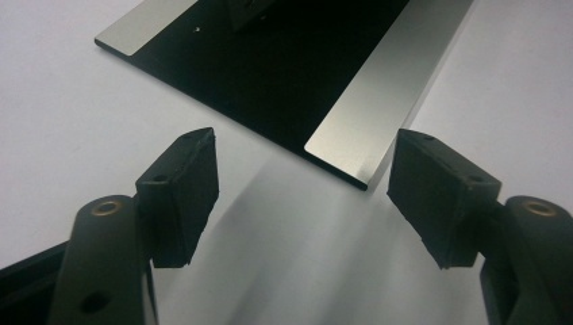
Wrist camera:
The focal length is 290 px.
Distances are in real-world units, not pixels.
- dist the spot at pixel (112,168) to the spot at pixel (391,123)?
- ~12.1 cm
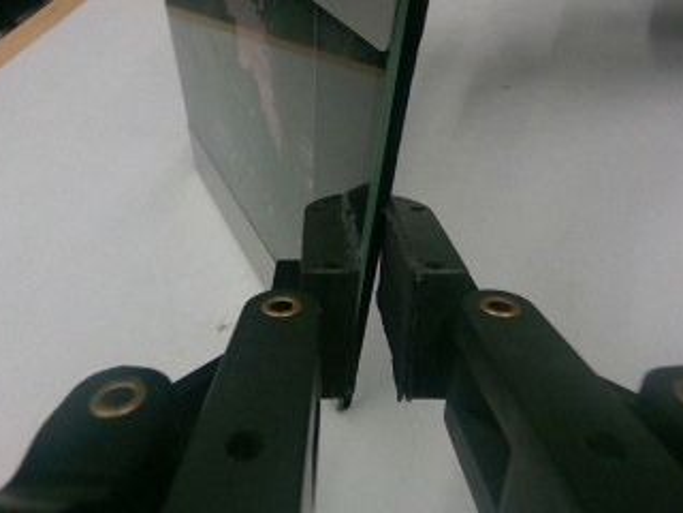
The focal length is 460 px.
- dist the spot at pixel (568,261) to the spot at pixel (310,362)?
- ~15.8 cm
